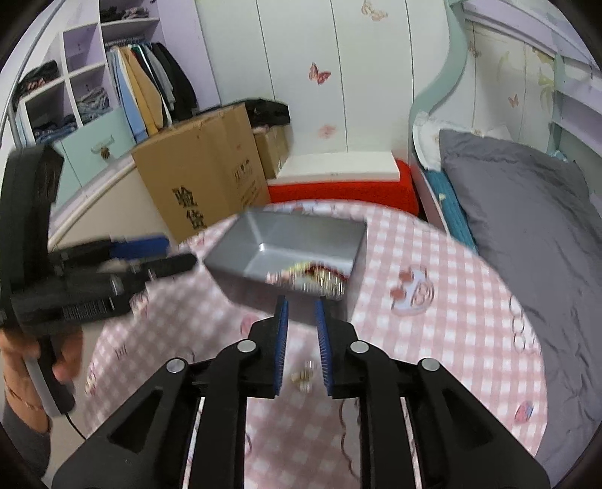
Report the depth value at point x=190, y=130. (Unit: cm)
63.5 cm.
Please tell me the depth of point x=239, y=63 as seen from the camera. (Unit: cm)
100.5 cm.
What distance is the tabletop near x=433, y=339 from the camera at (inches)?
7.1 in.
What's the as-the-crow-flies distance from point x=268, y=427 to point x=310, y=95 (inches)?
54.2 in.
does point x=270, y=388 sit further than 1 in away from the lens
Yes.
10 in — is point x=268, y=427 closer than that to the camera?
Yes.
